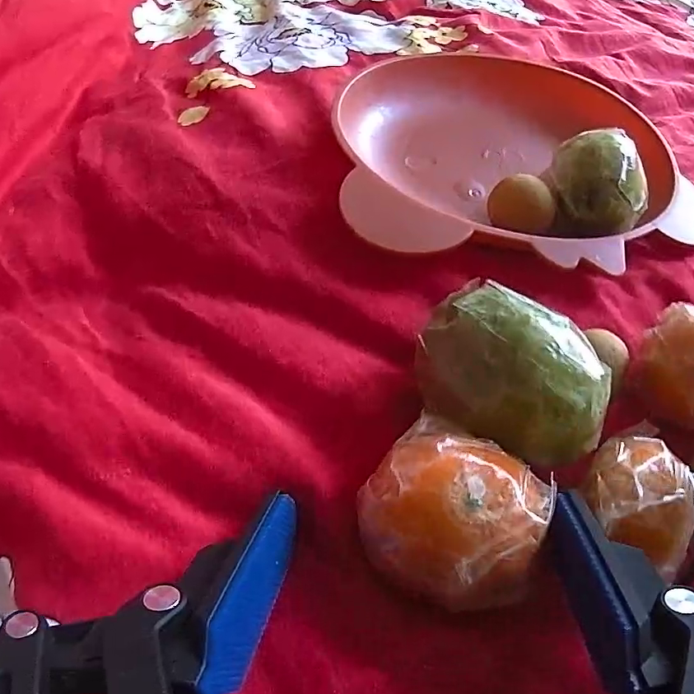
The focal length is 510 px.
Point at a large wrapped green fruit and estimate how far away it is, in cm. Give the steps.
Position in the image: (511, 373)
Edges: (425, 324), (603, 422)
Span in pixels = √((603 − 425)² + (422 − 324)²) = 203 px
True span ≈ 5.2 cm
Depth = focal length × true span / span in pixels = 510 × 5.2 / 203 = 13.1 cm
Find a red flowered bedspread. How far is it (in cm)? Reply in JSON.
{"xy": [90, 281], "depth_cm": 16.3}
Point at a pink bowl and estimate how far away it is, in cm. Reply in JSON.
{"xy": [420, 124], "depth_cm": 21.1}
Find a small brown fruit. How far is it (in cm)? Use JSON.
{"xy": [520, 202], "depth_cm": 17.6}
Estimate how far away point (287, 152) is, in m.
0.19
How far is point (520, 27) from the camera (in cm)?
32.1
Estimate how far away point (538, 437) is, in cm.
11.9
